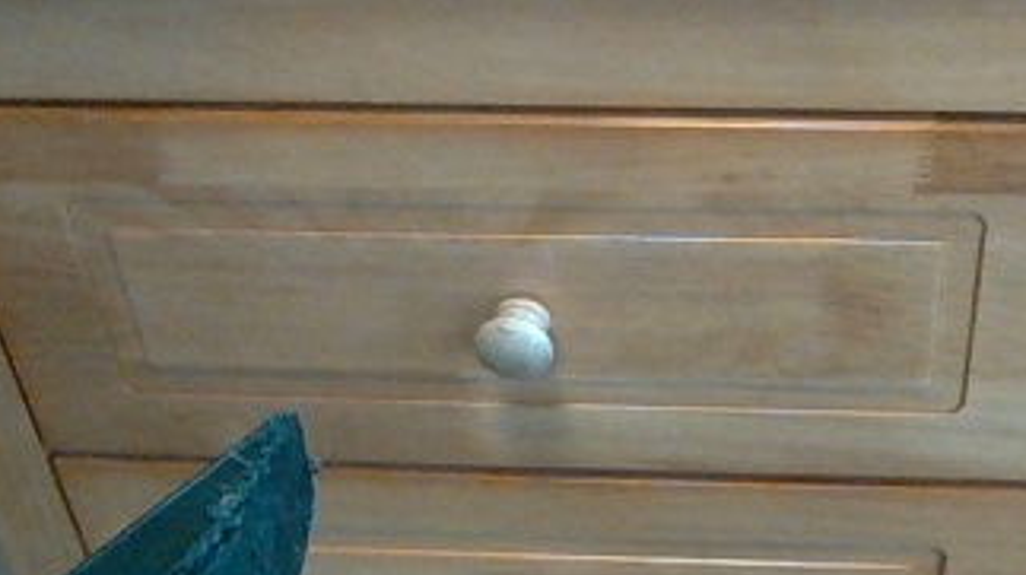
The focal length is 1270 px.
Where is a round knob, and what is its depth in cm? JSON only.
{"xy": [516, 341], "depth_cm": 40.1}
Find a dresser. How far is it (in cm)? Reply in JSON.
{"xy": [690, 115], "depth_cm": 38.1}
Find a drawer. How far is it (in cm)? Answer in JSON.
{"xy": [783, 300], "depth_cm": 41.0}
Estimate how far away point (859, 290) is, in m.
0.408
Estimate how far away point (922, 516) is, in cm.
46.1
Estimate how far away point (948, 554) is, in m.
0.471
